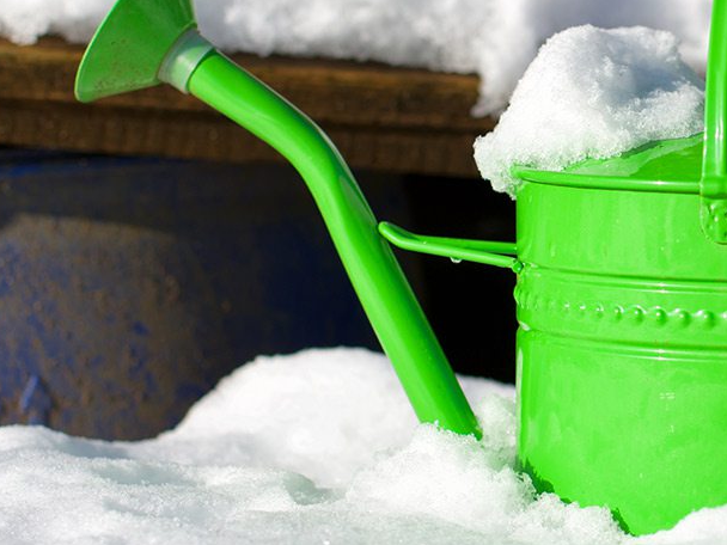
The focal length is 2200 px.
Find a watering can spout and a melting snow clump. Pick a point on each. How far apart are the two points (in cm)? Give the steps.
Watering can spout: pixel (251, 104), depth ≈ 81.7 cm
Melting snow clump: pixel (593, 102), depth ≈ 78.5 cm
Difference across the image ≈ 12.8 cm
Depth difference = 81.7 − 78.5 = 3.2 cm
Distance = √(difference across the image² + depth difference²) = √(12.8² + 3.2²) = 13.2 cm
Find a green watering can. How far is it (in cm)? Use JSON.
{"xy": [700, 271], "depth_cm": 74.4}
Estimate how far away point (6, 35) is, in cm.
101.0
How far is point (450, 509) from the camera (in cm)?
78.0
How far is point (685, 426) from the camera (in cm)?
75.2
